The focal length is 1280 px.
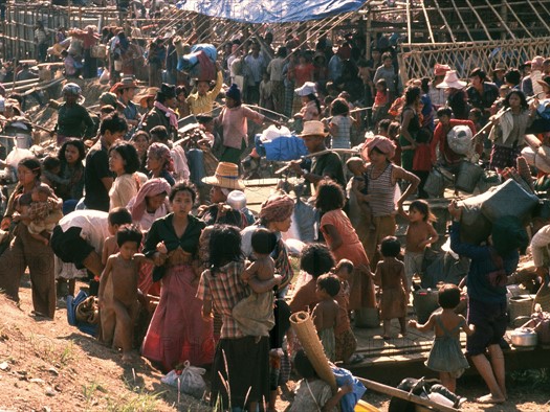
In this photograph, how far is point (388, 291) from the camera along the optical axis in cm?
1031

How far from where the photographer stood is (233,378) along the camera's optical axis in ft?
26.5

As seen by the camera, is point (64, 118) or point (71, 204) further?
point (64, 118)

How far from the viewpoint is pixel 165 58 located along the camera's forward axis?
26868mm

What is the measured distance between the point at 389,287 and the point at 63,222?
2.68 m

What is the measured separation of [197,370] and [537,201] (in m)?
3.02

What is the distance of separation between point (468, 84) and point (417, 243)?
761 cm

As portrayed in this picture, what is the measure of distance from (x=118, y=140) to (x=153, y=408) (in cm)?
376

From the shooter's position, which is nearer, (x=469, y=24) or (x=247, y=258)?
(x=247, y=258)

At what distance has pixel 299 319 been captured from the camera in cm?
798

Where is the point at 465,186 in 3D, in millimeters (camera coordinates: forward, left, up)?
(13858, -2067, 210)

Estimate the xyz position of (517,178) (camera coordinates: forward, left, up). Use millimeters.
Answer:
(11249, -2129, 244)

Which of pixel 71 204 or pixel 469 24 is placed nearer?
pixel 71 204

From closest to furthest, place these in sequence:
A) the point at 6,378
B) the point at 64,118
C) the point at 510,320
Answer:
the point at 6,378 → the point at 510,320 → the point at 64,118

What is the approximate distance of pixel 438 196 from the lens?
14097 millimetres

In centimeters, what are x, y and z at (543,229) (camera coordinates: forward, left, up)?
(1009, -212, -19)

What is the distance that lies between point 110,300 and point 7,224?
1.74 metres

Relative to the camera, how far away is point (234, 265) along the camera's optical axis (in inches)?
318

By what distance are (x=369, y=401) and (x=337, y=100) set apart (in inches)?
221

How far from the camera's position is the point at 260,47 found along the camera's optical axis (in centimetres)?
2472

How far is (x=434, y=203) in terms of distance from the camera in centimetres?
1371

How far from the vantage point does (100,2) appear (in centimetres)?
3991

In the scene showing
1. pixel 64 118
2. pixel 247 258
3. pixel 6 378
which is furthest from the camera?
pixel 64 118
